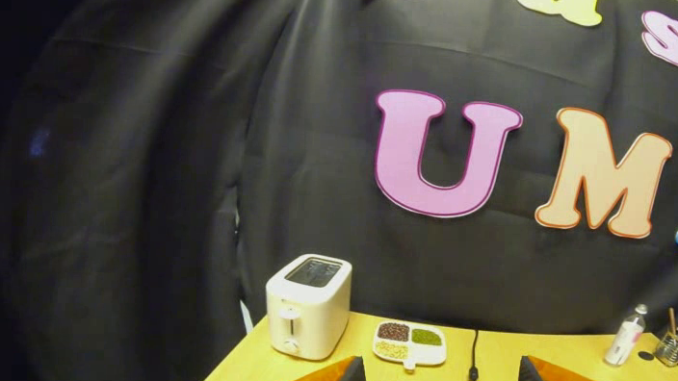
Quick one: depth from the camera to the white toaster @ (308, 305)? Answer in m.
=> Around 0.507 m
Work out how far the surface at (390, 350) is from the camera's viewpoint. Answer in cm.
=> Around 54.9 cm
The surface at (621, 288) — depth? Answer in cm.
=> Around 50.4 cm
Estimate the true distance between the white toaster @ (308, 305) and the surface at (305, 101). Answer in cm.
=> Around 53.7 cm
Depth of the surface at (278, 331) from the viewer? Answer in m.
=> Around 0.524 m
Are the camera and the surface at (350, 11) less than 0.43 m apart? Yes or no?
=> No
